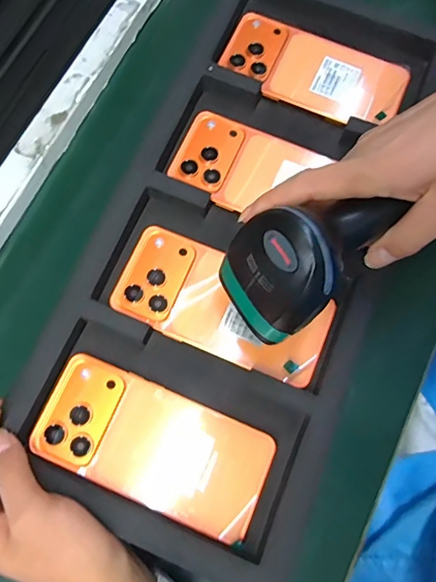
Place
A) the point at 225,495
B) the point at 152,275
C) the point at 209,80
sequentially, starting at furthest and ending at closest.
the point at 209,80, the point at 152,275, the point at 225,495

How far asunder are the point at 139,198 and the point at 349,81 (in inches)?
8.48

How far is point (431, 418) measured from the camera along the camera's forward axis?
1.488ft

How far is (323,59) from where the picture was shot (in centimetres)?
41.2

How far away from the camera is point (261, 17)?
1.380 feet

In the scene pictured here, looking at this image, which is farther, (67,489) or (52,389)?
(52,389)

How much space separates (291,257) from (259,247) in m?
0.022

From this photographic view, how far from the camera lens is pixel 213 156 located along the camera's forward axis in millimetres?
380

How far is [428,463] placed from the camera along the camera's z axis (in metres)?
0.447

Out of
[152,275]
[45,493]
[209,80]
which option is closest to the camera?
[45,493]

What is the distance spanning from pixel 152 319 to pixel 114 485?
11.8cm

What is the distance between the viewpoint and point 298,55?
1.360 ft

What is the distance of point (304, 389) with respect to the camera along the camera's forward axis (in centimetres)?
33.1

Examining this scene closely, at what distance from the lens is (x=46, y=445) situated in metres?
0.316

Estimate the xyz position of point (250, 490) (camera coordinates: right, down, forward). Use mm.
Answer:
(23, 139, 316)

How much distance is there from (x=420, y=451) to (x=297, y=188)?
0.329 meters

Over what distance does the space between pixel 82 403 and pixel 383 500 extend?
331mm

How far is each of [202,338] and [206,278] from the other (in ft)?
0.154

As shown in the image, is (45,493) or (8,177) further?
(8,177)

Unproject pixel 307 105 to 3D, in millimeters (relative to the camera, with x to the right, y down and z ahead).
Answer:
(79, -164, 401)

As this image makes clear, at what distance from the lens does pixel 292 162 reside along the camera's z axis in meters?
0.382

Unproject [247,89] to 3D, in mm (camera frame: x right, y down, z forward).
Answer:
(26, -173, 390)

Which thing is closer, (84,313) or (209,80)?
(84,313)
